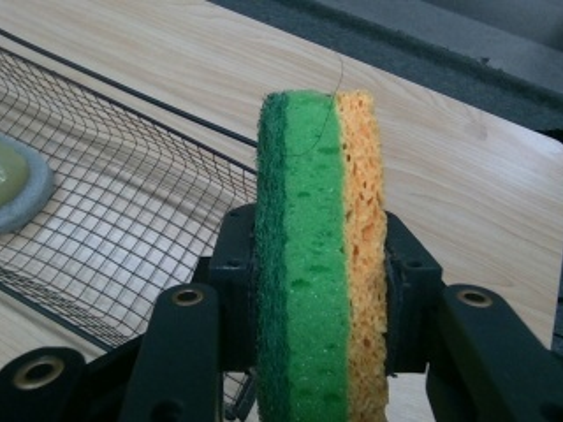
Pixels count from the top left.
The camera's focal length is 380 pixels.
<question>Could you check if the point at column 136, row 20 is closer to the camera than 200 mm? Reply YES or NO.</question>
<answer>NO</answer>
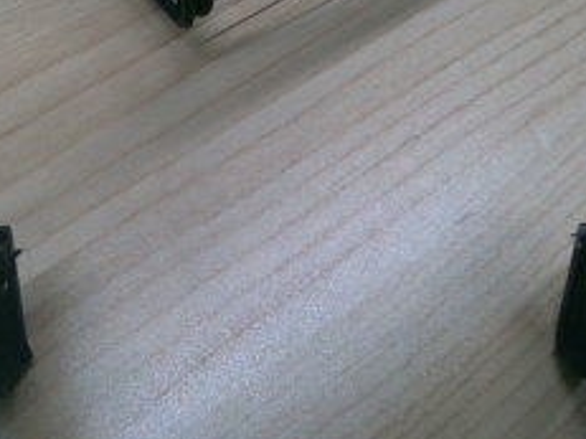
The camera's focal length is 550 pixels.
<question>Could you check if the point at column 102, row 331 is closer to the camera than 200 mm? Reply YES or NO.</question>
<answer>YES</answer>
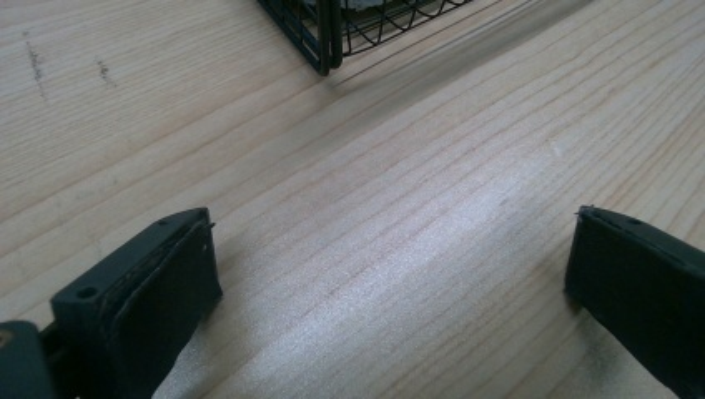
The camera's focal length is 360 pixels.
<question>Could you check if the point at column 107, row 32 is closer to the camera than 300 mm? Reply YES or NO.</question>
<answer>YES</answer>
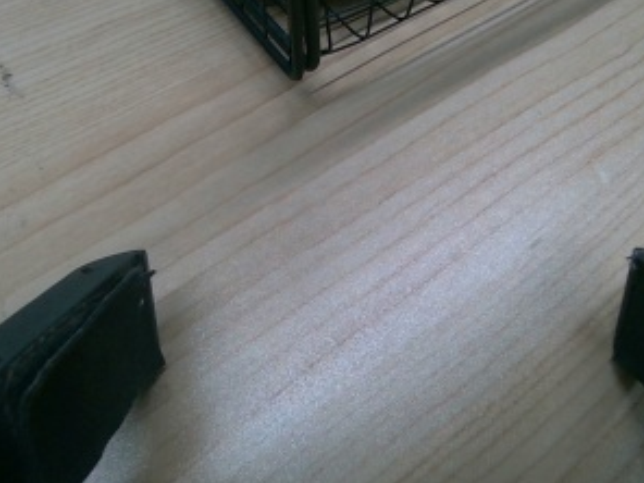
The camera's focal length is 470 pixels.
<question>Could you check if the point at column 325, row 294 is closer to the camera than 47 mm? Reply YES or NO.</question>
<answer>NO</answer>
